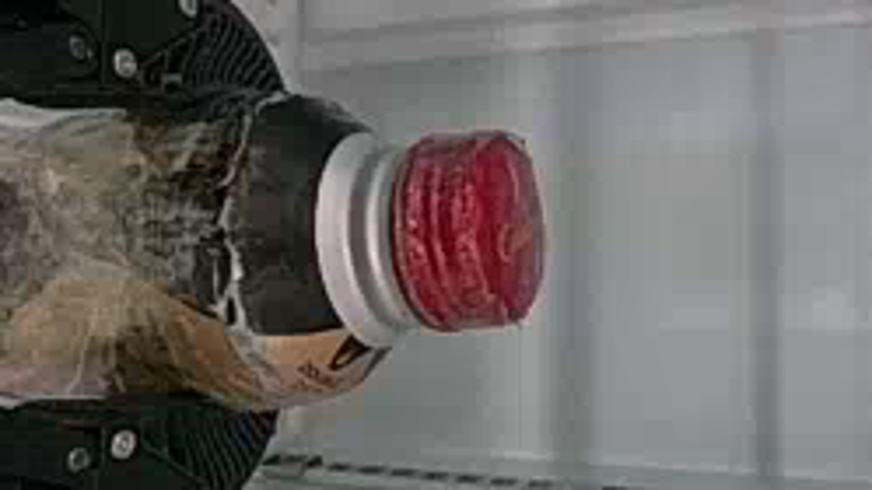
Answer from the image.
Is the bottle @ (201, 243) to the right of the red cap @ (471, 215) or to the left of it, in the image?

Left.

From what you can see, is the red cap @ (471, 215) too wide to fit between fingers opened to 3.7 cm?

No.

